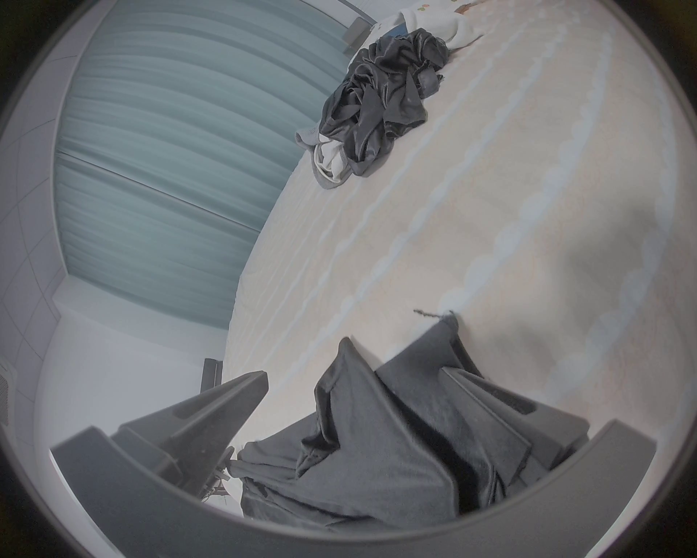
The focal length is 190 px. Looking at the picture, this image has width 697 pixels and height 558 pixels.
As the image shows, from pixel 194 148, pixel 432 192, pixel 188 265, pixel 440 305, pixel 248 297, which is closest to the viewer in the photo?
pixel 440 305

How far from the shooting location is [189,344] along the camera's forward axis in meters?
1.778

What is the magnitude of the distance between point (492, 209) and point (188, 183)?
1.743 meters

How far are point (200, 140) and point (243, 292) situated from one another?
1.122 metres

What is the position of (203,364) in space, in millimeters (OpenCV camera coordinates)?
(-1736, 1024, 1779)

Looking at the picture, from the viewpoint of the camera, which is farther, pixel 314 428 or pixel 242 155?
pixel 242 155

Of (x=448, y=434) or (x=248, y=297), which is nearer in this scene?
(x=448, y=434)

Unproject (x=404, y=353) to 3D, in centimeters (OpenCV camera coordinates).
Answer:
(4.1, 5.4, 12.7)

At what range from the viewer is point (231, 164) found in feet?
3.552

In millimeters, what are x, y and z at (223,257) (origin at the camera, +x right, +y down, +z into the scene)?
(-1162, -205, 1546)

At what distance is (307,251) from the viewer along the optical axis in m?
0.349

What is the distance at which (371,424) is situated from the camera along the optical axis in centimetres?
12.8

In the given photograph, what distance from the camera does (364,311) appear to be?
0.182 m

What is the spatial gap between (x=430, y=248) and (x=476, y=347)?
82 mm

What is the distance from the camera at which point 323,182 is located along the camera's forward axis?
346 mm

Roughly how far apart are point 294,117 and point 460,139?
4.487 ft

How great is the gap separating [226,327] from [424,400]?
2.715 meters

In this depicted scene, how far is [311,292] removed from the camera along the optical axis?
28.5 centimetres

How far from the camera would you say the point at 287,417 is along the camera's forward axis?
23.4cm

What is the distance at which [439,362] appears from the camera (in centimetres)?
10.5

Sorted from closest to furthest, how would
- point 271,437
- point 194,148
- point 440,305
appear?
1. point 440,305
2. point 271,437
3. point 194,148

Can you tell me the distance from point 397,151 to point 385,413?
0.964ft

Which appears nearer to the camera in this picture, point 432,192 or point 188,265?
point 432,192
